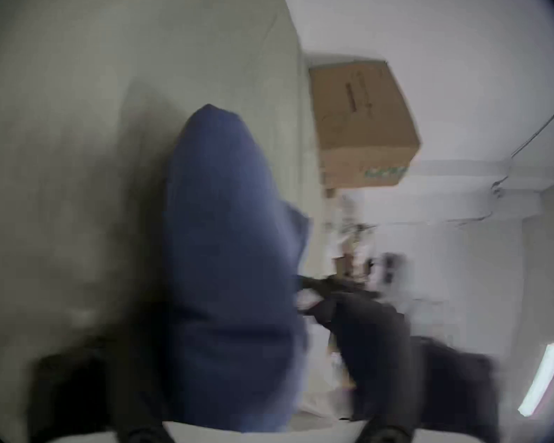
Prompt: Order the surface at (x=305, y=75) and the cardboard box located at (x=362, y=124) by distance to the camera: which is closest?
Response: the surface at (x=305, y=75)

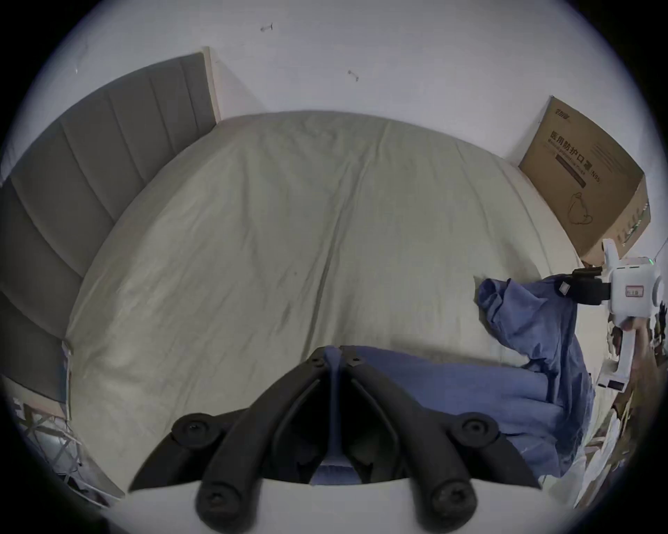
Prompt: Order the surface at (x=177, y=368) and the surface at (x=189, y=121) by distance to the camera: which is closest?
Response: the surface at (x=177, y=368)

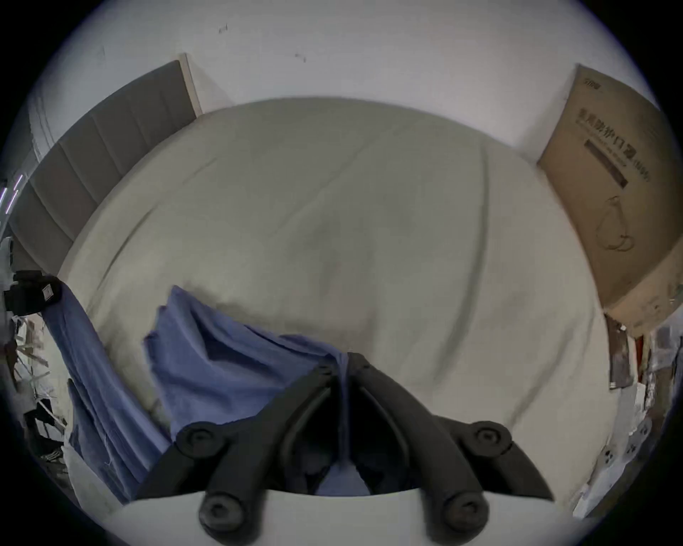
Prompt: Order the surface at (x=222, y=292) and the shirt located at (x=221, y=362) by distance to the camera: which is closest?
Response: the shirt located at (x=221, y=362)

